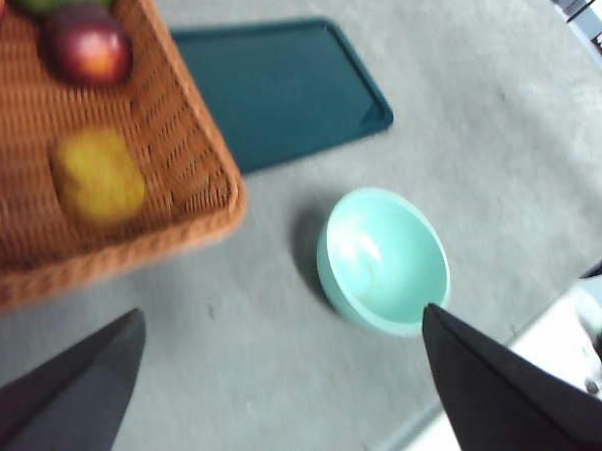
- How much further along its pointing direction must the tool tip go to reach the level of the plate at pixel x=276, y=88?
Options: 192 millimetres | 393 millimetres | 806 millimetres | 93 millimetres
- 393 millimetres
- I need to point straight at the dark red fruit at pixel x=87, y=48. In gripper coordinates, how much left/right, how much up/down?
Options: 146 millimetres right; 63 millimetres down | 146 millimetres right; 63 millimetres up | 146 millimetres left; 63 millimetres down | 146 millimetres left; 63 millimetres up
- 146 millimetres left; 63 millimetres up
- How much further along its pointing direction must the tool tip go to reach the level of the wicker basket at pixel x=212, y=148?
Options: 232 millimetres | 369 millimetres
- 232 millimetres
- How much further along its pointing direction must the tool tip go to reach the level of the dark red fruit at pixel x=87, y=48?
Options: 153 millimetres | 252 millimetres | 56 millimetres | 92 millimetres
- 252 millimetres
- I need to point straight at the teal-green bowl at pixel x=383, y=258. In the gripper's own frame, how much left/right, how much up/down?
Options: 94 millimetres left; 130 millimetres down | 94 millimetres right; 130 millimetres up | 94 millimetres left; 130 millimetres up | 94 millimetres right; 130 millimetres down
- 94 millimetres right; 130 millimetres down
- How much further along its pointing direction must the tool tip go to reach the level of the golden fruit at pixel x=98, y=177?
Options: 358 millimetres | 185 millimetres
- 185 millimetres
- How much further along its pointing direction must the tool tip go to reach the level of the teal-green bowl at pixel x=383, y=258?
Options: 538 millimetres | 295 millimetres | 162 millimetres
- 295 millimetres
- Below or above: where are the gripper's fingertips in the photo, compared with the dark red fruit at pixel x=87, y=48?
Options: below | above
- below
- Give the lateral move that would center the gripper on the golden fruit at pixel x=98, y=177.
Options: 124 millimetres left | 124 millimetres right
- 124 millimetres left
